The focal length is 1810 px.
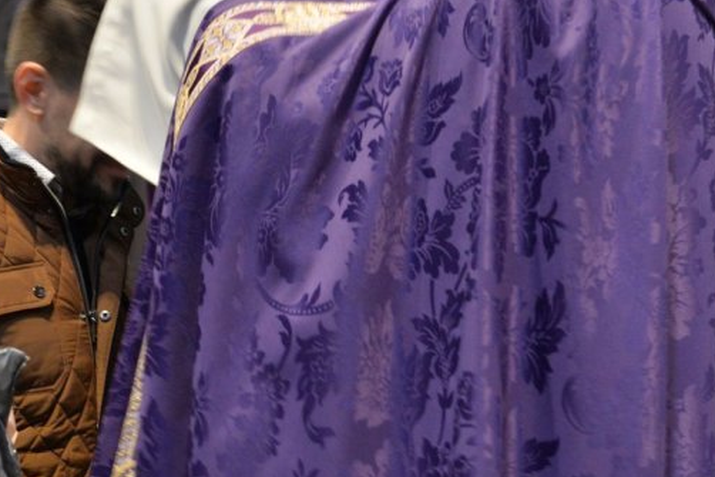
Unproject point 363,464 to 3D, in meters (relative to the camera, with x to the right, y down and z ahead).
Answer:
(0.01, 0.22, 1.77)

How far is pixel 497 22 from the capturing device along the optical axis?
5.79 ft

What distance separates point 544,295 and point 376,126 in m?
0.24

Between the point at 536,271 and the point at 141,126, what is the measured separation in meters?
0.58

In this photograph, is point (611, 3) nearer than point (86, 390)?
Yes

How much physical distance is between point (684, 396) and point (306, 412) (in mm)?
364

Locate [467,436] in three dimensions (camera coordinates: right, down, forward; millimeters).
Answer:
(104, 186, 1707)

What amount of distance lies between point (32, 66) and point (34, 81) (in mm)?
21

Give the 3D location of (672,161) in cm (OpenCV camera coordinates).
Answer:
(31, -8, 181)

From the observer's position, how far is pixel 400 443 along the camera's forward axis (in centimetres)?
176

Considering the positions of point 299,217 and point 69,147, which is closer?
point 299,217

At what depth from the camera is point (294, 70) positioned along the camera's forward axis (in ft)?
6.16

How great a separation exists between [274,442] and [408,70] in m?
0.39

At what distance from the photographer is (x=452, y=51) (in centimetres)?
178

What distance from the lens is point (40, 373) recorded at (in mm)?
2237

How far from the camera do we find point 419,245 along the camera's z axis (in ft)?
5.82

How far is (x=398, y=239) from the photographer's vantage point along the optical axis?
179 cm

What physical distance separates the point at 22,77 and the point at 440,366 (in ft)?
2.60

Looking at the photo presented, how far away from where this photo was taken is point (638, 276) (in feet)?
5.63

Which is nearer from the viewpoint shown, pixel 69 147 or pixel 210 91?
pixel 210 91

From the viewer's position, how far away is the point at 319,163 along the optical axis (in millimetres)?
1828
